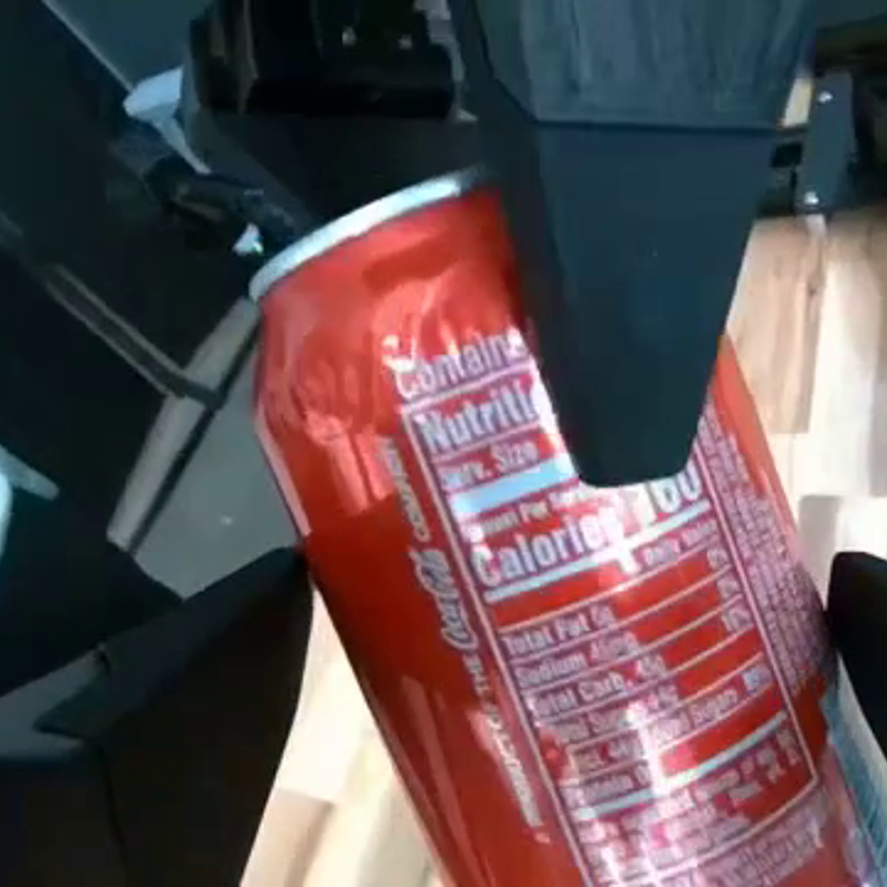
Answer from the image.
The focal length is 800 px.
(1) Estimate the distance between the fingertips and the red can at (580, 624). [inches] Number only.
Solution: 0.8
